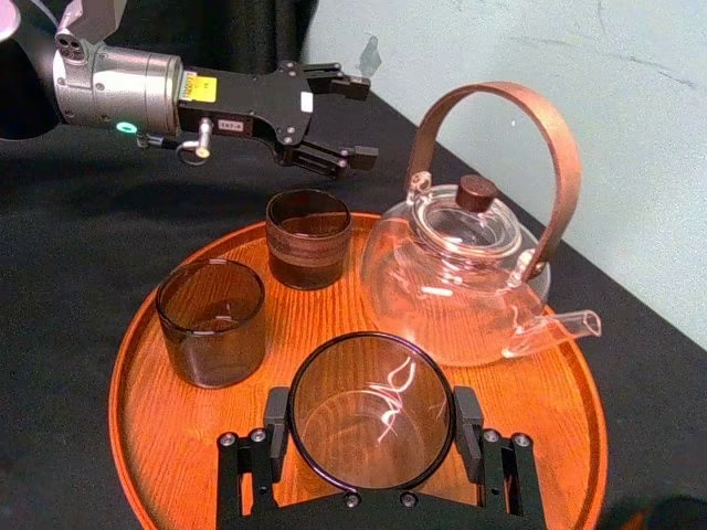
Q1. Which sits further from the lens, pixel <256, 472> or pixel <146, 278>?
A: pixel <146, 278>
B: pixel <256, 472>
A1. A

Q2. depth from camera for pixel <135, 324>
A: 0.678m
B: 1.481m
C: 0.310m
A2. C

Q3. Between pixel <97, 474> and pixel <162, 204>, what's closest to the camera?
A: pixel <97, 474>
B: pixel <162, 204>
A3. A

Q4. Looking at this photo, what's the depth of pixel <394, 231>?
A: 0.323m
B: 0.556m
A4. A

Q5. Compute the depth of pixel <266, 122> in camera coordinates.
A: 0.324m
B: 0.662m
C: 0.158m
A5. A

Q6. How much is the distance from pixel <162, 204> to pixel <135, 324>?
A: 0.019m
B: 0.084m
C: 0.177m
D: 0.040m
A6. C

